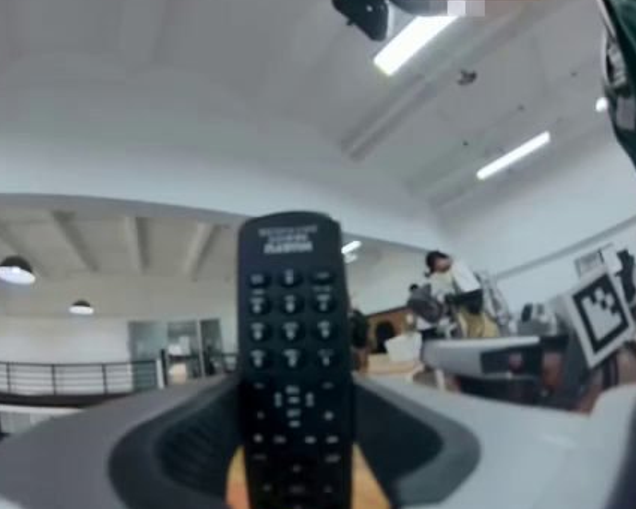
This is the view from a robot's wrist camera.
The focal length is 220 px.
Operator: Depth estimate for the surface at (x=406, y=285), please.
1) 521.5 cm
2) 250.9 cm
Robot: 1
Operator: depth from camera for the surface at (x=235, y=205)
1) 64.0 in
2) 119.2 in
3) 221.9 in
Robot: 1
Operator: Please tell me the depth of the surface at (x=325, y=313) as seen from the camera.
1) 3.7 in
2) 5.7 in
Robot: 1
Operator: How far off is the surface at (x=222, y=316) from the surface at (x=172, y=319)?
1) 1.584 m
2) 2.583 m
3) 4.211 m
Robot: 1
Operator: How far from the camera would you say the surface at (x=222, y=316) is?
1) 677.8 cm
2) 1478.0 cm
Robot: 1
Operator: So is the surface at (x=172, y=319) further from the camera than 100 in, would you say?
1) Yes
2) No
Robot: 1
